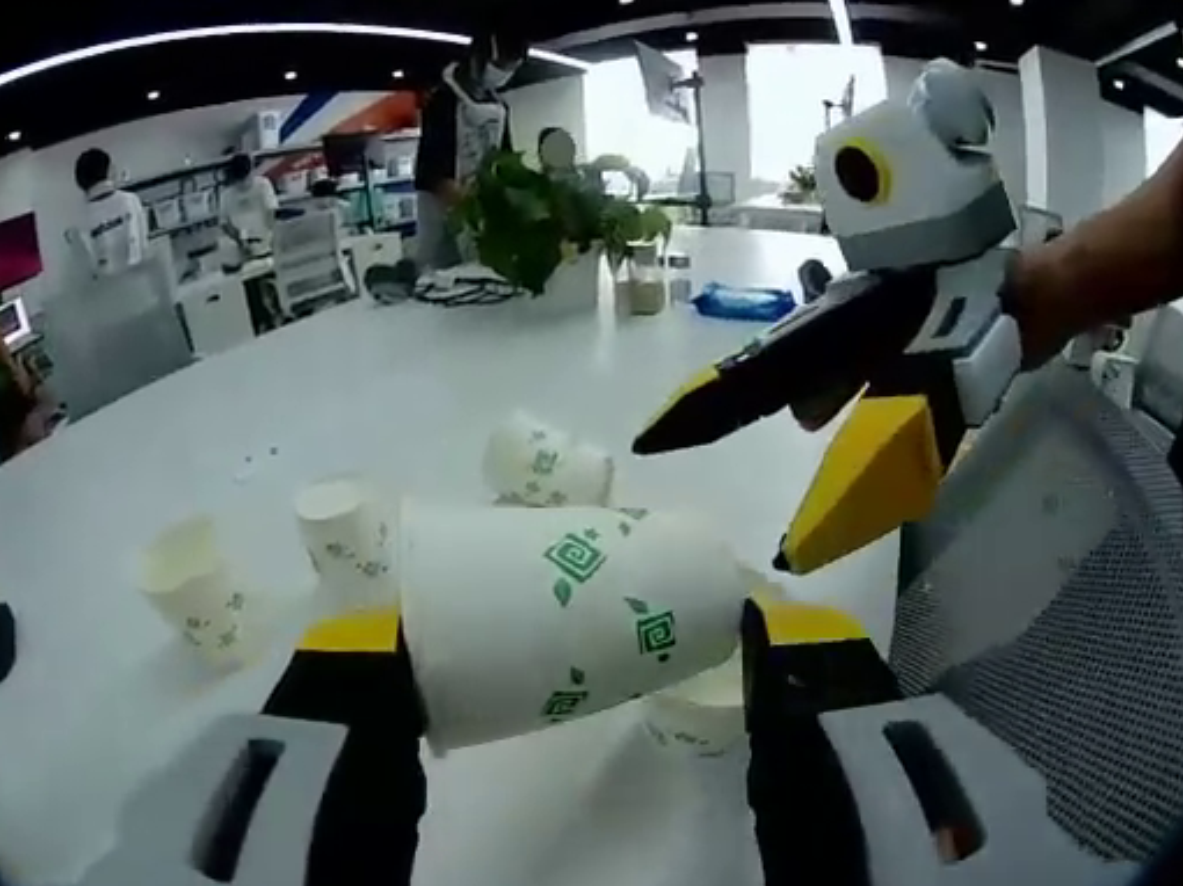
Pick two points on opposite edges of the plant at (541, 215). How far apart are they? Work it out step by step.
Real size ≈ 30.7 cm
Opposite edges: (479, 251), (628, 165)
Size in pixels = √((628 - 479)² + (251 - 165)²) = 172 px
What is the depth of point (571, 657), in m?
0.090
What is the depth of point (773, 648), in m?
0.080
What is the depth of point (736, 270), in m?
1.164
